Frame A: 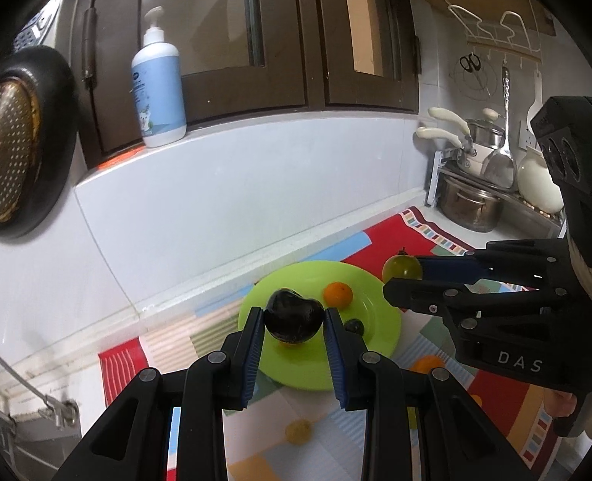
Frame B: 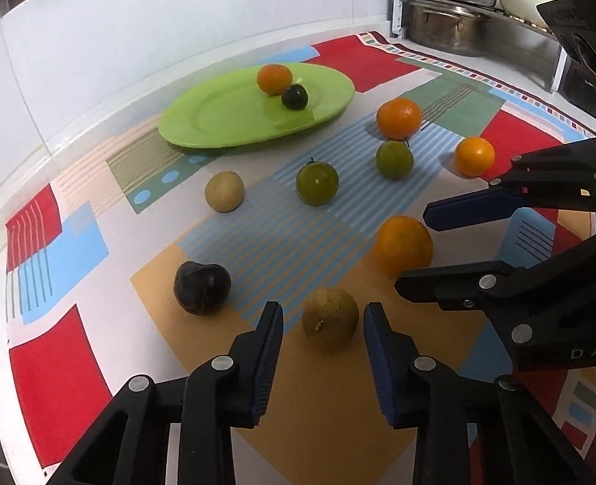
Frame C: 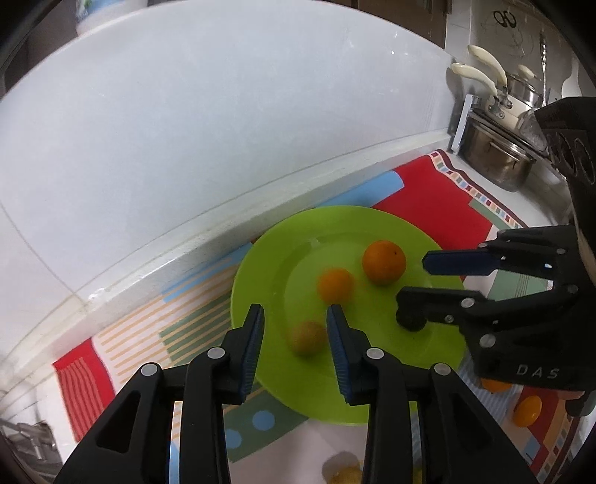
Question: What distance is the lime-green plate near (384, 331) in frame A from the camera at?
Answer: Approx. 27 cm

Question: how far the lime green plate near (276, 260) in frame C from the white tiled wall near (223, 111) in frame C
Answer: Approx. 14 cm

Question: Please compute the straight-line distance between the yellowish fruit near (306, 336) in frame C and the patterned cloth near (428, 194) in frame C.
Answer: Approx. 29 cm

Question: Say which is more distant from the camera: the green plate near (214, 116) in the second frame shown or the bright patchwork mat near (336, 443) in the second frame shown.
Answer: The green plate

